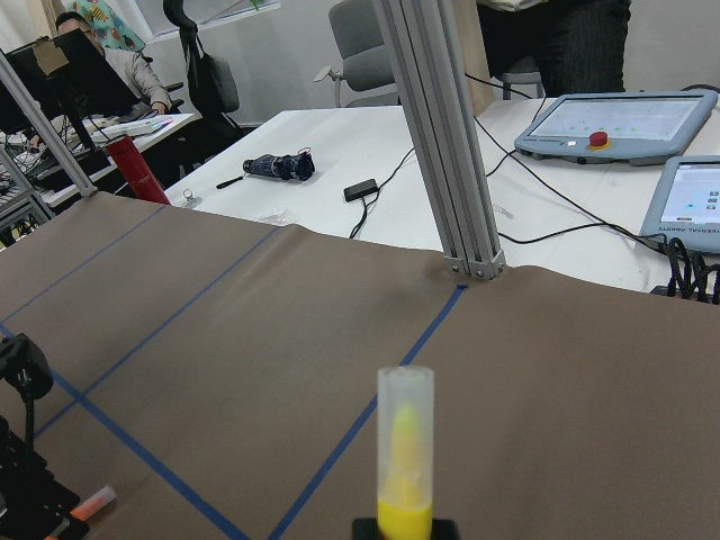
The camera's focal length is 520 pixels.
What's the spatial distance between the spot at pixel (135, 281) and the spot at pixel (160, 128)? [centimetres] 149.5 cm
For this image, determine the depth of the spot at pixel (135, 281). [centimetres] 92.2 cm
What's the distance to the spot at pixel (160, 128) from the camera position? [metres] 2.207 m
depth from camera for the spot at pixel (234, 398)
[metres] 0.601 m
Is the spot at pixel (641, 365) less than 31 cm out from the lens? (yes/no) no
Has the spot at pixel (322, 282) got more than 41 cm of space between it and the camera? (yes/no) yes
